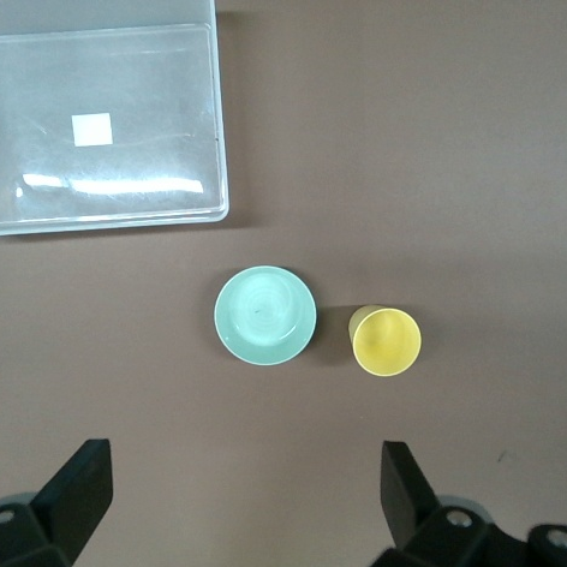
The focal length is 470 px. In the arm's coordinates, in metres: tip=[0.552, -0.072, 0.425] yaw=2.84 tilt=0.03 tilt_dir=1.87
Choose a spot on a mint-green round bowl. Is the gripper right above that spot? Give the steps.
Mint-green round bowl: at (264, 306)
Spot straight below the gripper: (261, 305)
Gap right in the image ≈ 0.003 m
Gap up in the image ≈ -0.003 m
Image right, in the arm's axes = (cos(yaw), sin(yaw)) = (cos(2.84), sin(2.84)) = (-0.955, 0.297)
Image up, in the arm's axes = (-sin(yaw), cos(yaw)) = (-0.297, -0.955)
Move = gap right · image right + gap up · image up = 0.003 · (-0.955, 0.297) + (-0.003) · (-0.297, -0.955) = (-0.002, 0.004) m
New position = tip + move = (0.552, -0.072) + (-0.002, 0.004) = (0.550, -0.068) m
Distance to move = √((-0.002)² + 0.004²) = 0.004 m
Lined up (within 0.02 m)? 0.004 < 0.02, so yes
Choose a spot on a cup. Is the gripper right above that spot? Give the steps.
Cup: at (385, 333)
Spot straight below the gripper: (261, 305)
Gap right in the image ≈ 0.153 m
Gap up in the image ≈ -0.038 m
Image right, in the arm's axes = (cos(yaw), sin(yaw)) = (cos(2.84), sin(2.84)) = (-0.955, 0.297)
Image up, in the arm's axes = (-sin(yaw), cos(yaw)) = (-0.297, -0.955)
Move = gap right · image right + gap up · image up = 0.153 · (-0.955, 0.297) + (-0.038) · (-0.297, -0.955) = (-0.135, 0.082) m
New position = tip + move = (0.552, -0.072) + (-0.135, 0.082) = (0.417, 0.010) m
Distance to move = √((-0.135)² + 0.082²) = 0.158 m
Lined up (within 0.02 m)? 0.158 ≥ 0.02, so no
